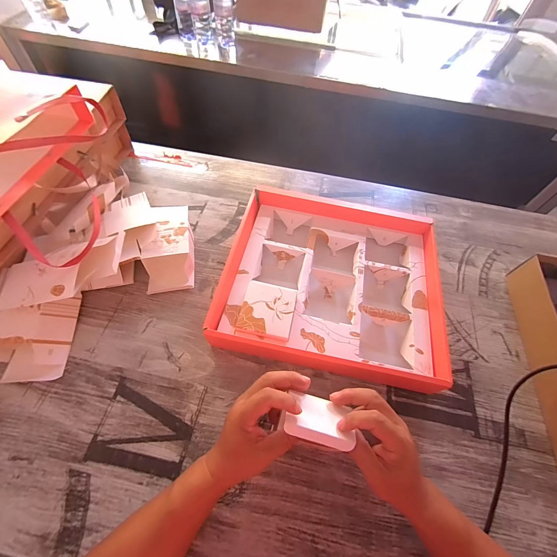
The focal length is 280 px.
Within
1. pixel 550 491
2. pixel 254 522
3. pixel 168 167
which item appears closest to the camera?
pixel 254 522

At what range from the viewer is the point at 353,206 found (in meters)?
0.60

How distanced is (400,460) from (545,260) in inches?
19.17

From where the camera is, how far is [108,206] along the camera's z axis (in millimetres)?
581

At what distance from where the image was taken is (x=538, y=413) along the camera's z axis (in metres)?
0.46

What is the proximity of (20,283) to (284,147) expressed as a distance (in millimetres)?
1652

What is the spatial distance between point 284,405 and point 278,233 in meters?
0.39

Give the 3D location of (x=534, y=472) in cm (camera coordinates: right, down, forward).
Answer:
(37.5, 28.5, 41.5)

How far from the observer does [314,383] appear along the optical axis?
464mm

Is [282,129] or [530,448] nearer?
[530,448]

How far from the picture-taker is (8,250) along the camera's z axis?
48.9cm

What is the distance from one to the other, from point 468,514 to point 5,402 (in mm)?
680

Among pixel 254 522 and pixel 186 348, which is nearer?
pixel 254 522

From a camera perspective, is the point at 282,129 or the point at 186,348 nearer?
the point at 186,348

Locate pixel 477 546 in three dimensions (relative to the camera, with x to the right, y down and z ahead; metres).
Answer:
(0.216, 0.291, 0.307)

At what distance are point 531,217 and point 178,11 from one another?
1.17m

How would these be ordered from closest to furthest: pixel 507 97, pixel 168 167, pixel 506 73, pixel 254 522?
pixel 254 522 → pixel 168 167 → pixel 507 97 → pixel 506 73

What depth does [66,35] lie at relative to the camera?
95.7 cm

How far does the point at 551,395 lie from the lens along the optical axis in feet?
1.47

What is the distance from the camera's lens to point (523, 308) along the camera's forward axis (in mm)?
541

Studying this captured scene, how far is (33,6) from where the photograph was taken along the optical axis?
865 mm

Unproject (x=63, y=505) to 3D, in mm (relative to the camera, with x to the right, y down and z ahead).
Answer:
(-278, 294, 366)

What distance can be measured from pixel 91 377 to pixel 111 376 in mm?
32
